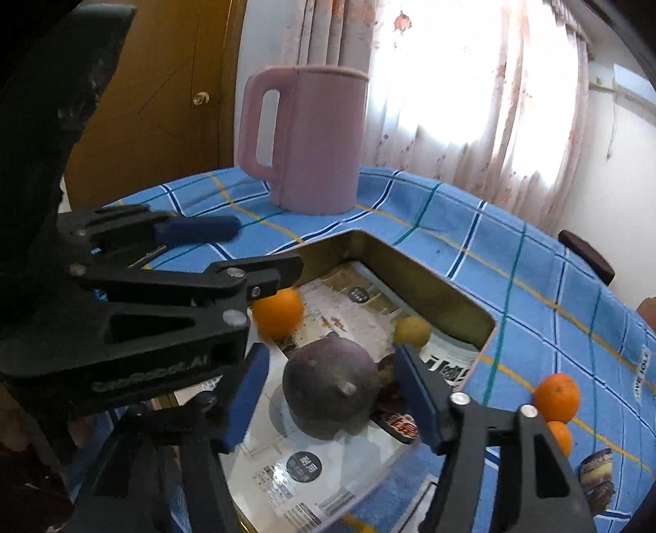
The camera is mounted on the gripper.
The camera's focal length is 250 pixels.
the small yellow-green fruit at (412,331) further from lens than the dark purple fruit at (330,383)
yes
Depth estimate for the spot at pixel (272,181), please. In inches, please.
13.0 inches
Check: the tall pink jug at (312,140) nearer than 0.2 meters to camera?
no
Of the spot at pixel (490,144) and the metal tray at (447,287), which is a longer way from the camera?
the spot at pixel (490,144)
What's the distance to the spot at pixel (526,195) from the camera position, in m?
1.346 meters
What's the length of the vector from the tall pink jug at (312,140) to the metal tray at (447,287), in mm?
247 millimeters
